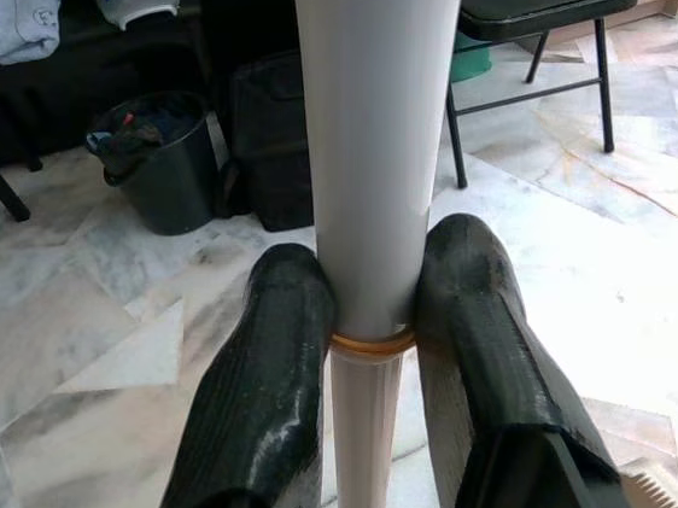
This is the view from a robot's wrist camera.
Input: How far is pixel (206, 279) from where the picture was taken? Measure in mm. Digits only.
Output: 1141
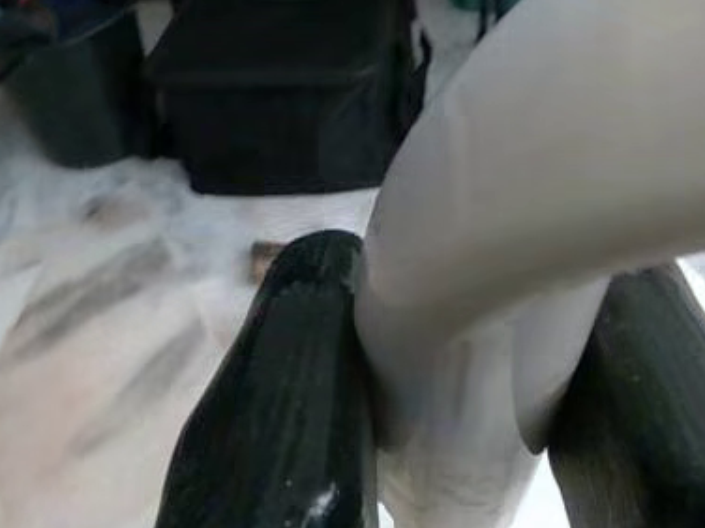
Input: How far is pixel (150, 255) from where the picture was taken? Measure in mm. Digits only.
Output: 1166
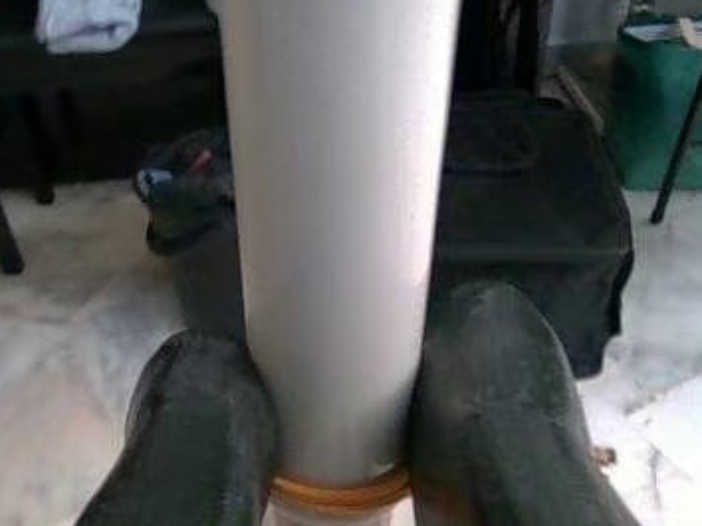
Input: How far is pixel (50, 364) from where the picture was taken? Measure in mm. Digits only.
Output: 1266
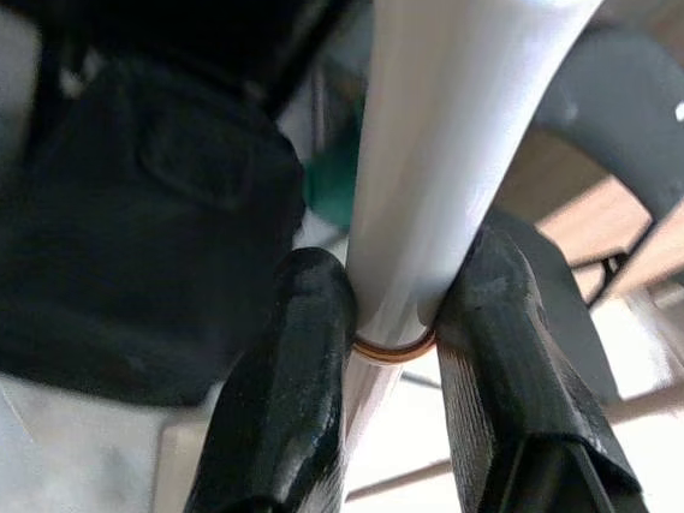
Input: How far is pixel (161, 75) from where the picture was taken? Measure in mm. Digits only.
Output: 807
